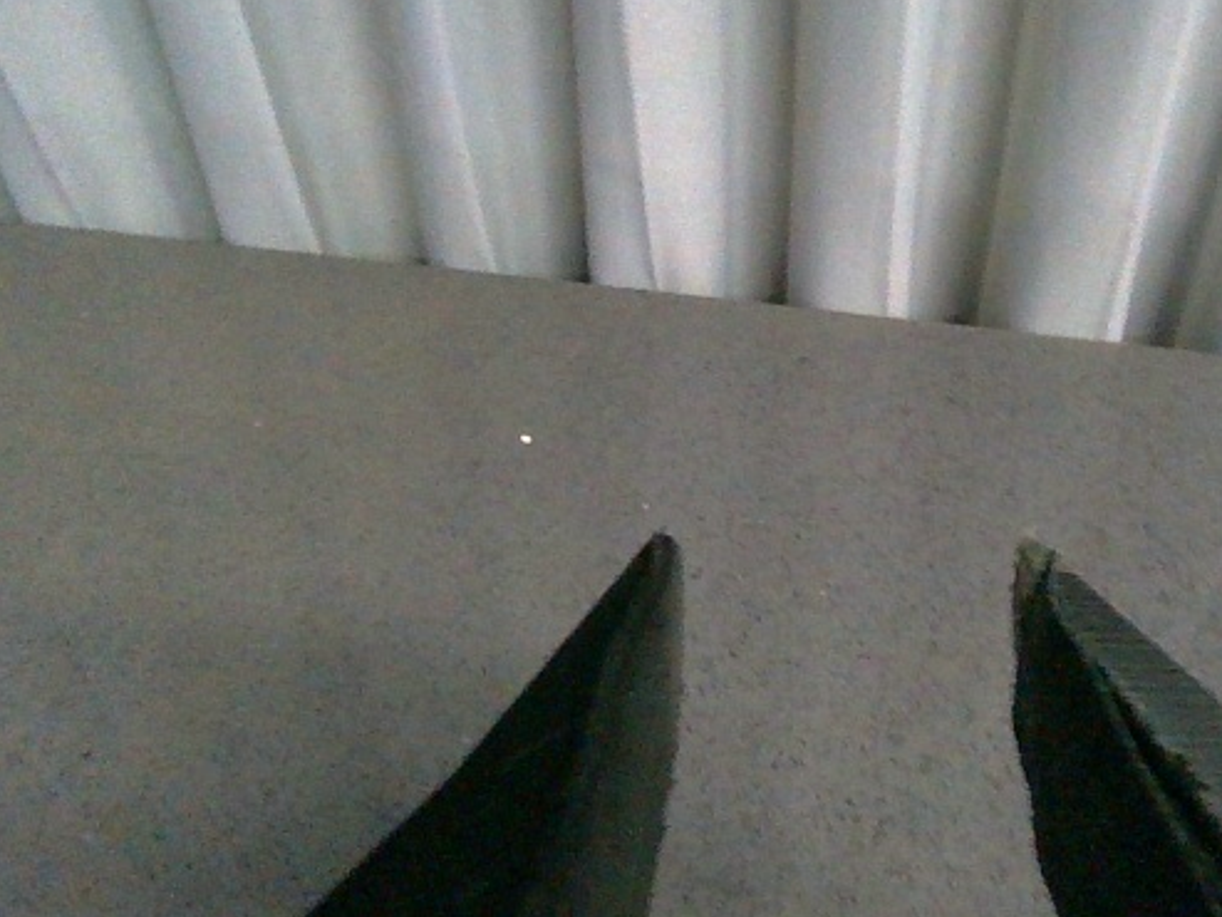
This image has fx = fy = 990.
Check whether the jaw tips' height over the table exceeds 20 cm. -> Yes.
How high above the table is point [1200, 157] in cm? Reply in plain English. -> It's 12.9 cm up.
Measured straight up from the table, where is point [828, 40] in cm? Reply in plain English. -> It's 19.1 cm up.
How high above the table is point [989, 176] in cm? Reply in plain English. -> Its height is 10.4 cm.
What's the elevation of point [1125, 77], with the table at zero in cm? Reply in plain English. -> It's 18.4 cm up.
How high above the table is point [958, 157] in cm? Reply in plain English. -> It's 11.5 cm up.
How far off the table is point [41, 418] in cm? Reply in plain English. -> Its height is 0.0 cm.
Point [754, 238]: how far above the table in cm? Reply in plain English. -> It's 4.6 cm up.
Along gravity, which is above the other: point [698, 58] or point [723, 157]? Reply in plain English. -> Point [698, 58] is higher.
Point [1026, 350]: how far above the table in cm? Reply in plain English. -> Its height is 0.0 cm.
